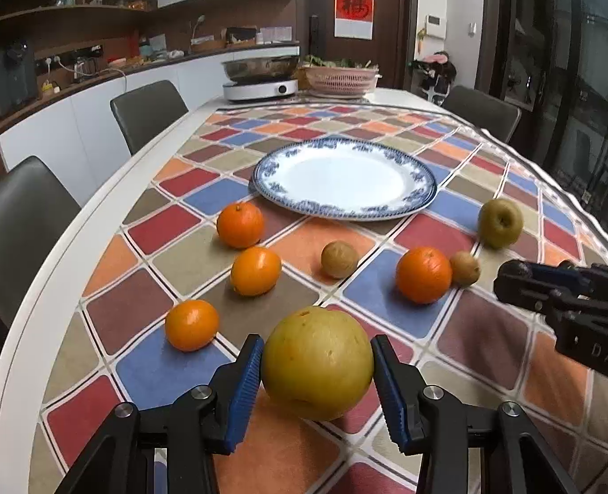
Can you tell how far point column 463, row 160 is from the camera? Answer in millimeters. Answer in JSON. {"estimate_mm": 402}
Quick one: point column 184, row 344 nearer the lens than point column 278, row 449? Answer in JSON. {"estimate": false}
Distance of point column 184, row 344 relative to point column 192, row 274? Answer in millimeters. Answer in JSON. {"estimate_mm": 77}
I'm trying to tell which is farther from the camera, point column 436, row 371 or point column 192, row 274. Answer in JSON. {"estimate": "point column 192, row 274"}
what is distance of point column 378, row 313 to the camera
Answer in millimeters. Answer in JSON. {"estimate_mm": 176}
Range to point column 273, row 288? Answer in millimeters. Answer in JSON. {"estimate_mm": 196}
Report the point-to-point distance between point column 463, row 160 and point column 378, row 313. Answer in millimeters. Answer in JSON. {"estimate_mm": 375}
